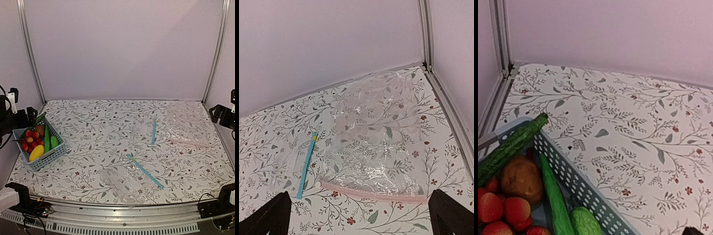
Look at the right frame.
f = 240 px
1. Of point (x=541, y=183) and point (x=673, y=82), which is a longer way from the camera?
Point (x=673, y=82), it's more distant.
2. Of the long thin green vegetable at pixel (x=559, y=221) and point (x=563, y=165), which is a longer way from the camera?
Point (x=563, y=165), it's more distant.
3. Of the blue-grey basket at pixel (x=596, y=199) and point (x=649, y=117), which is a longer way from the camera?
Point (x=649, y=117), it's more distant.
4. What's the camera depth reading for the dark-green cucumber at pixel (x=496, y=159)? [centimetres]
32.0 cm.
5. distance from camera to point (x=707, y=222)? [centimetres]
Depth: 37.5 cm.
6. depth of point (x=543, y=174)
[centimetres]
Point (x=543, y=174) sits about 35.1 cm away.
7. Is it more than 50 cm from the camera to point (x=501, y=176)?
No.
